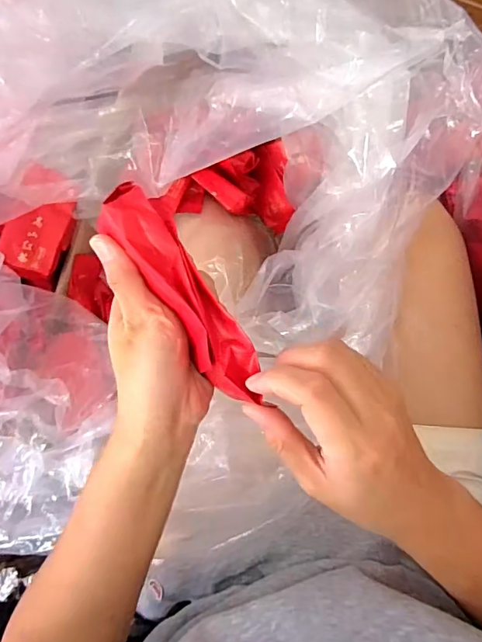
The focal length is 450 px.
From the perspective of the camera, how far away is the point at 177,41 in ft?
1.05

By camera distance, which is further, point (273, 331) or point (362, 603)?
point (273, 331)

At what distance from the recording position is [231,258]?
459 mm

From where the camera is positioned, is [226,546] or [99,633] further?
[226,546]

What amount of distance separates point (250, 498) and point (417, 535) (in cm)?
17.1

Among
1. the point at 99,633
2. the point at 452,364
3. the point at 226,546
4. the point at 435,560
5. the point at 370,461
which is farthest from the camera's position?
the point at 452,364

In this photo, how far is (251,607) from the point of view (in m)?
0.29

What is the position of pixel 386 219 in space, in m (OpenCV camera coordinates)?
(0.114, -0.079, 0.335)

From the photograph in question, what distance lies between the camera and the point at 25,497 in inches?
14.39

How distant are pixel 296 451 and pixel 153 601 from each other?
0.28m

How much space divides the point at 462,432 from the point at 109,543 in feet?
1.08

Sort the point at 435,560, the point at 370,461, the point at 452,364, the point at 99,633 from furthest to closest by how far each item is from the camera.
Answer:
the point at 452,364 → the point at 99,633 → the point at 435,560 → the point at 370,461

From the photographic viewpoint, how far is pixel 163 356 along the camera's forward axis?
255 mm

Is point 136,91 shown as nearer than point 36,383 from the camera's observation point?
Yes

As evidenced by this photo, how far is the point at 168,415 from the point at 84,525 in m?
0.09

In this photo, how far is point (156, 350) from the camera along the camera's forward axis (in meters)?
0.26

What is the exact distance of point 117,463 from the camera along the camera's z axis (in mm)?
266

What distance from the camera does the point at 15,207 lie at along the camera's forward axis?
448 millimetres

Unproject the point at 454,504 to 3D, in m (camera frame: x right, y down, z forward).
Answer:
(0.124, 0.105, 0.256)

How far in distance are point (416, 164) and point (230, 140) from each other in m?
0.14

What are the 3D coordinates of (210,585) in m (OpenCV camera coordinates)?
(-0.024, 0.224, 0.395)

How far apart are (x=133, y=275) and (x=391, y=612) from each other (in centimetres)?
24.8

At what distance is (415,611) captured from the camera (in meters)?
0.27
